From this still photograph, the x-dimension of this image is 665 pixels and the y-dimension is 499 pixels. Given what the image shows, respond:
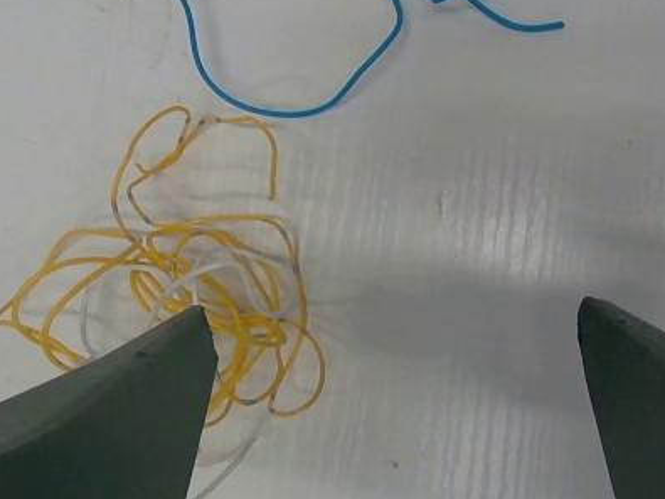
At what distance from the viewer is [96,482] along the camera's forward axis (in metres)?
0.096

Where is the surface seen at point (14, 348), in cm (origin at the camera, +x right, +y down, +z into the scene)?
(-12.3, 3.8, 26.9)

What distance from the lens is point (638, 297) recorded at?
7.03 inches

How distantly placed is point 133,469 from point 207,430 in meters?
0.130

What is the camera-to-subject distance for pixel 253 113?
0.744 ft

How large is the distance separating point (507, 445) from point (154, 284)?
0.133 metres

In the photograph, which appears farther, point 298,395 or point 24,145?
point 24,145

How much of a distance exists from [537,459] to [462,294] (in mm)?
54

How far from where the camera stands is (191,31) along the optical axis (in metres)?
0.236

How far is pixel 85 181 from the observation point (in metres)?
0.255

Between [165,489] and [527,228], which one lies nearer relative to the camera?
[165,489]

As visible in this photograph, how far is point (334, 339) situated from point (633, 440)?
11.7 centimetres

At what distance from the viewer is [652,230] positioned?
0.581 feet

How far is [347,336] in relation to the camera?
8.42 inches

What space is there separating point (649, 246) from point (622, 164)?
2.5 centimetres

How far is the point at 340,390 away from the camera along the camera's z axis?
0.215 metres

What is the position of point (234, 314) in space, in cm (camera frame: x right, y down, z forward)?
(-3.2, 2.2, 22.6)

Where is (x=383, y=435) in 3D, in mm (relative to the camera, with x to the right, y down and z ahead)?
(16, 59, 210)

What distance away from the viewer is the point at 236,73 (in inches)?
9.02

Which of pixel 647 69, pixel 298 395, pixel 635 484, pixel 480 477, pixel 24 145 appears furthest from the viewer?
pixel 24 145

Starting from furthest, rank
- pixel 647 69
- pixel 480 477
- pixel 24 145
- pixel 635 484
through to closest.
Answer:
pixel 24 145, pixel 480 477, pixel 647 69, pixel 635 484

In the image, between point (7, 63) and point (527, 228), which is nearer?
point (527, 228)

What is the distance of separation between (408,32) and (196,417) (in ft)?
0.435
